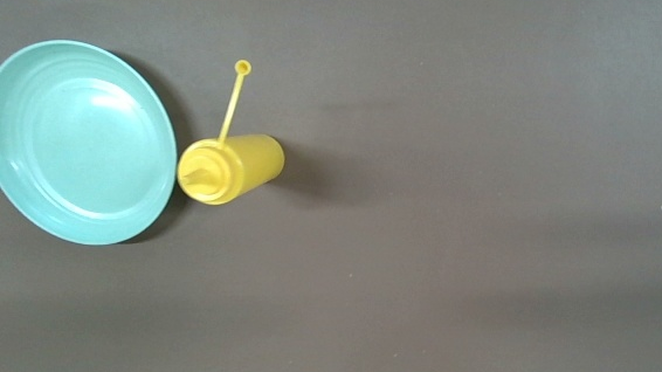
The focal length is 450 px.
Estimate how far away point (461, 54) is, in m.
0.424
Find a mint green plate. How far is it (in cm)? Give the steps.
Location: (87, 136)
Edges: (88, 45), (88, 243)
Size in the image = 243 − 45 = 198 px
True size ≈ 19.7 cm
Depth = focal length × true size / size in the image = 450 × 19.7 / 198 = 44.8 cm
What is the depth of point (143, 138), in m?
0.456
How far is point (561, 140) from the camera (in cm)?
43.9
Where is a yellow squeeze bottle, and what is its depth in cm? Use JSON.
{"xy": [219, 169], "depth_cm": 31.7}
